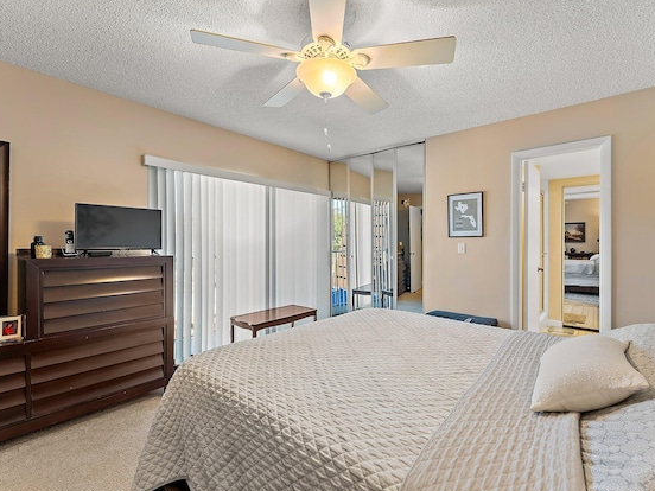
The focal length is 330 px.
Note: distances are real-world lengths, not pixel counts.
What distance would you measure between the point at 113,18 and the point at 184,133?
58.2 inches

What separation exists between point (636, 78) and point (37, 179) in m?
4.41

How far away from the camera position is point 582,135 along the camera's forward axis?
2.77 m

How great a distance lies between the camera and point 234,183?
12.3ft

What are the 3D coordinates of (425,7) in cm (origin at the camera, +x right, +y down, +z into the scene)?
(50, -121, 166)

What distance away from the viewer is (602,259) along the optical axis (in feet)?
8.83

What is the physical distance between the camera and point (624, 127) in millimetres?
2573

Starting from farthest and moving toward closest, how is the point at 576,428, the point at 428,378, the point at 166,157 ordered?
the point at 166,157
the point at 428,378
the point at 576,428

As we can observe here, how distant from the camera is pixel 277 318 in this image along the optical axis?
3.54m

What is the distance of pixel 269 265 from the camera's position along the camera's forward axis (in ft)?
13.6

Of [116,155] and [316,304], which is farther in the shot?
[316,304]

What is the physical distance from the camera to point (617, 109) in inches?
102

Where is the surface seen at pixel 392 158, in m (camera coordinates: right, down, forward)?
(0.83, -1.12, 4.18)

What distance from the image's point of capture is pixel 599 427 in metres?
0.84

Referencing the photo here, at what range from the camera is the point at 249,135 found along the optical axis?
382cm

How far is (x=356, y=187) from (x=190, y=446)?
394 cm

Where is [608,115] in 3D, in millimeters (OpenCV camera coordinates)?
(2353, -1088, 2644)

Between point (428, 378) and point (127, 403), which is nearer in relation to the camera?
point (428, 378)

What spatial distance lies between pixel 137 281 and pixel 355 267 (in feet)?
9.15

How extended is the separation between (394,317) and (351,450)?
151 cm

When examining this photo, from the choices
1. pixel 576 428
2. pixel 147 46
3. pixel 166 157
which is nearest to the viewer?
pixel 576 428

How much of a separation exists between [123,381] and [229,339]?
46.4 inches

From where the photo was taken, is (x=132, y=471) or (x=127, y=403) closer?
(x=132, y=471)
